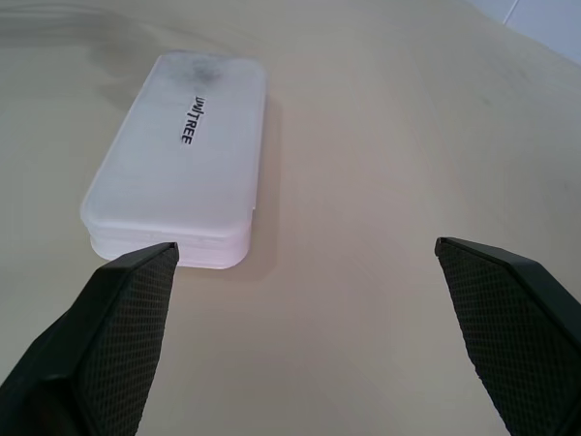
### Is pixel x=150, y=323 in excess of 0.03 meters from the lens?
Yes

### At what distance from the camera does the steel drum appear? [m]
Can't see any steel drum

### At which pixel can you see the white box, and how far away, in m?
x=184, y=151, 0.196 meters

### From the camera, how far is pixel x=113, y=349? [m]
Around 0.064 meters

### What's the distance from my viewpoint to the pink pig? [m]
Not found

